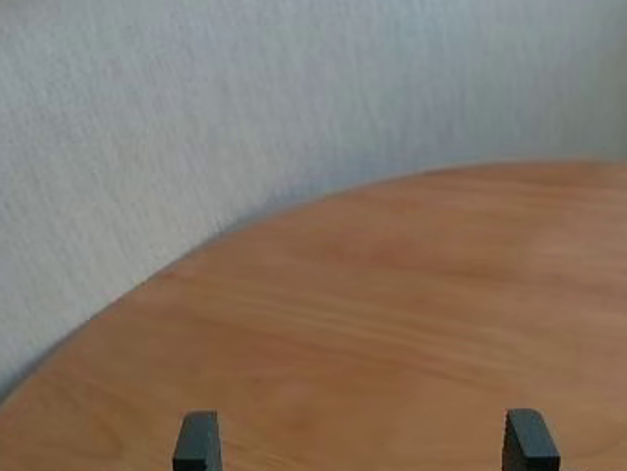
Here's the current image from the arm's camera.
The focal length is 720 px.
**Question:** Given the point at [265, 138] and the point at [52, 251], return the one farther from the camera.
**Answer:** The point at [265, 138].

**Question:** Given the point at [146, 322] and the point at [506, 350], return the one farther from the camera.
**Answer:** The point at [146, 322].

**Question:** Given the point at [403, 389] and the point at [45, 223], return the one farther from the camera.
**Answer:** The point at [45, 223].

